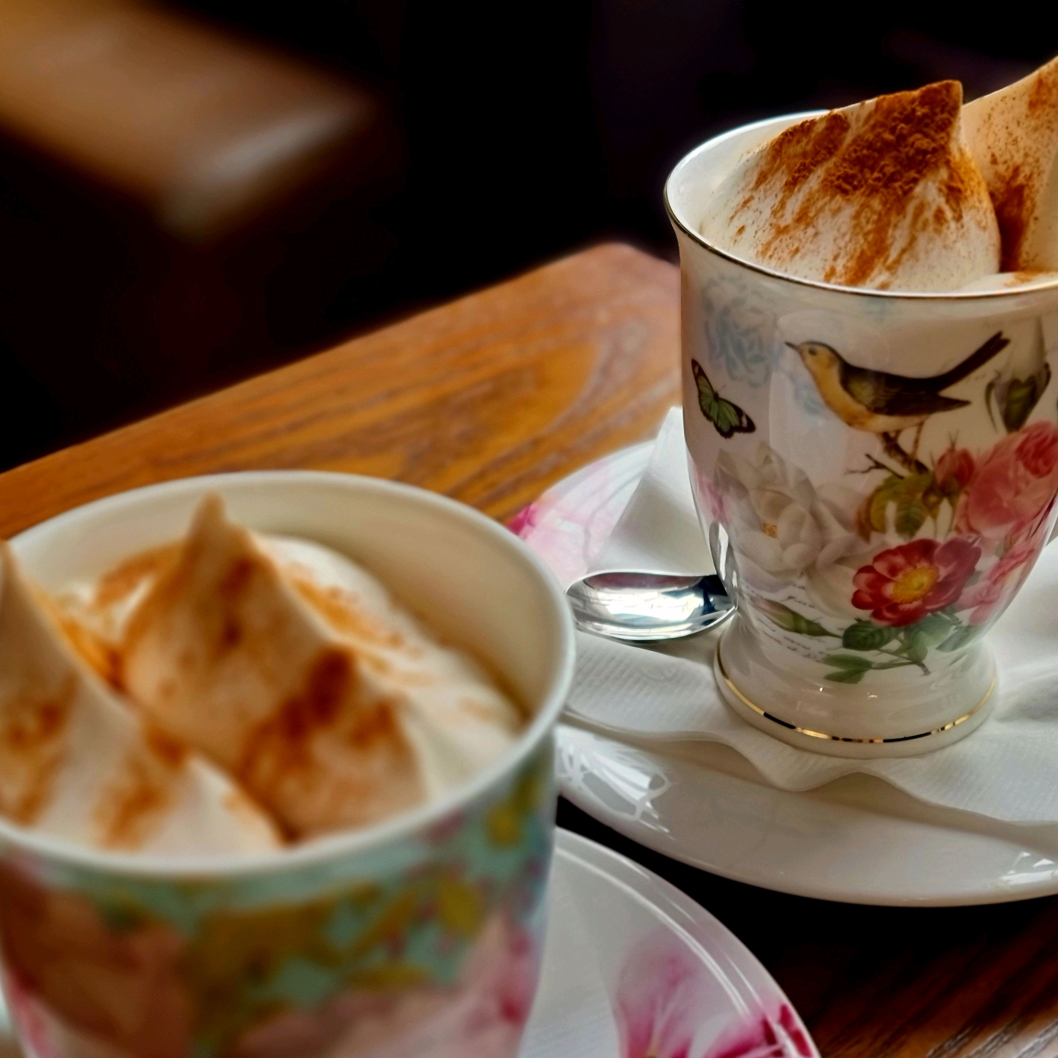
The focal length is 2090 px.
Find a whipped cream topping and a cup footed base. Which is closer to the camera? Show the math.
Whipped cream topping: at (293, 674), depth ~ 29.9 cm
Cup footed base: at (855, 727), depth ~ 44.3 cm
Compare the depths: 29.9 < 44.3
Closer: whipped cream topping
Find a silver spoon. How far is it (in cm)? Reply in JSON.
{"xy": [648, 603], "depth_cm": 48.0}
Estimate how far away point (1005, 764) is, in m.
0.43
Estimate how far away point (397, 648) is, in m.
0.32
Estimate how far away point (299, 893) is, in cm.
28.5
